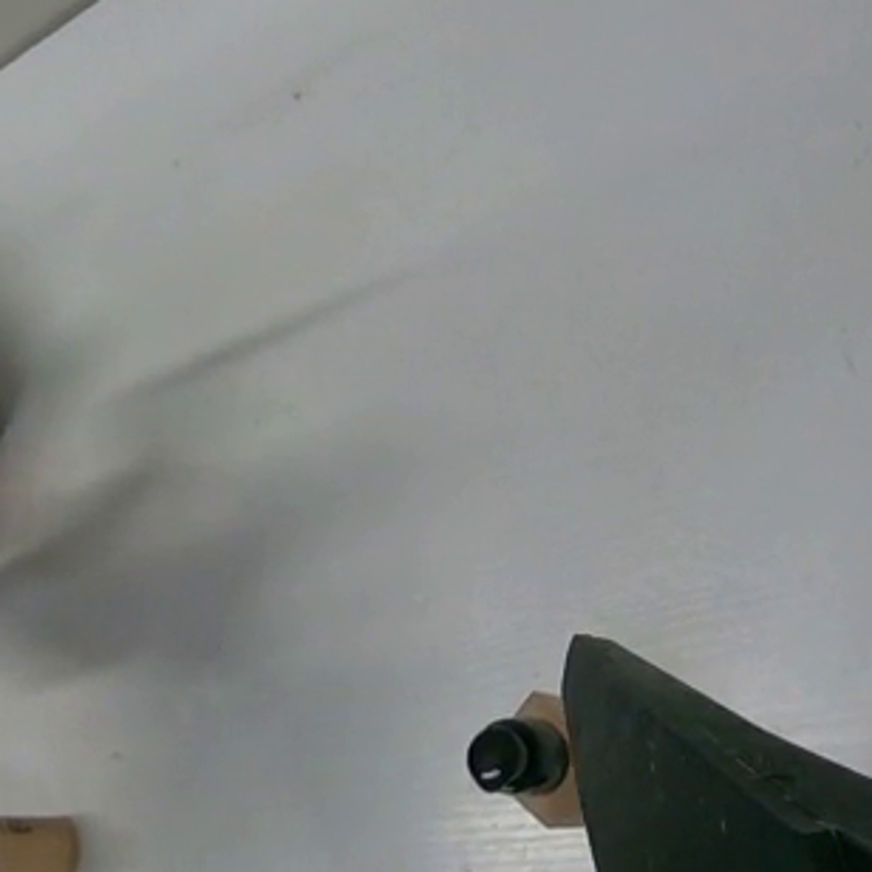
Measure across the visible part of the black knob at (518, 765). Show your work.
Physical size ≈ 2.0 cm
Edges: (518, 720), (518, 791)
Size in pixels = 791 − 720 = 71 px
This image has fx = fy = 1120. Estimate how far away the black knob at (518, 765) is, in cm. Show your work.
Distance from the camera = focal length × physical size ÷ size in pixels = 1120 × 2.0 ÷ 71 = 31.5 cm
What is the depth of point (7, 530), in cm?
62.5
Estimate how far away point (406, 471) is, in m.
0.476
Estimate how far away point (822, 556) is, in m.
0.371
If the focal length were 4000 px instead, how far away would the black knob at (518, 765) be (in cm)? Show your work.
Distance from the camera = focal length × physical size ÷ size in pixels = 4000 × 2.0 ÷ 71 = 112.7 cm
